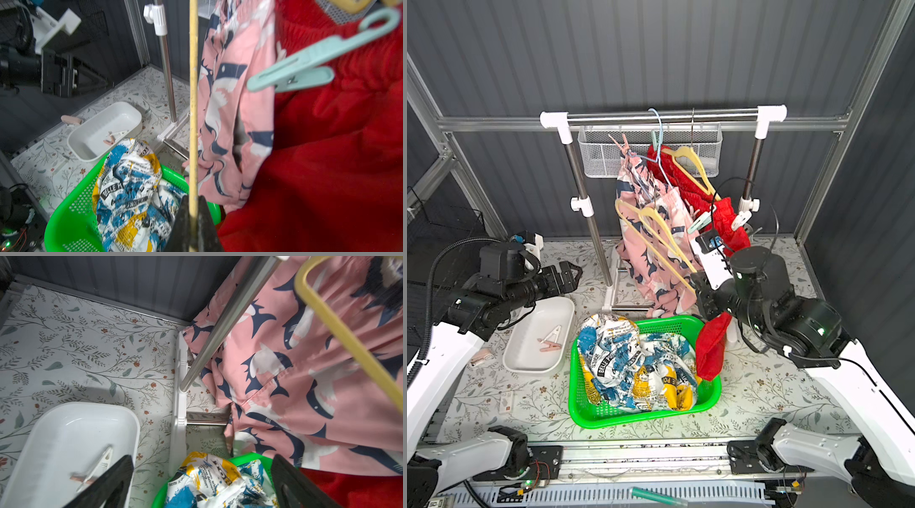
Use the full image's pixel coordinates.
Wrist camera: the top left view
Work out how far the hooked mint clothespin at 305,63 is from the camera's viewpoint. Approximately 9.5 centimeters
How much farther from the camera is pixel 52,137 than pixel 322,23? Approximately 39.6 centimeters
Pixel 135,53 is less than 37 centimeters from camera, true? No
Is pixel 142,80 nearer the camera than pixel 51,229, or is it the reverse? Pixel 51,229
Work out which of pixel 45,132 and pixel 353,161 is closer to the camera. Pixel 353,161
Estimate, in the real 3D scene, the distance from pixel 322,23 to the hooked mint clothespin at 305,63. Approximately 12.8 centimeters
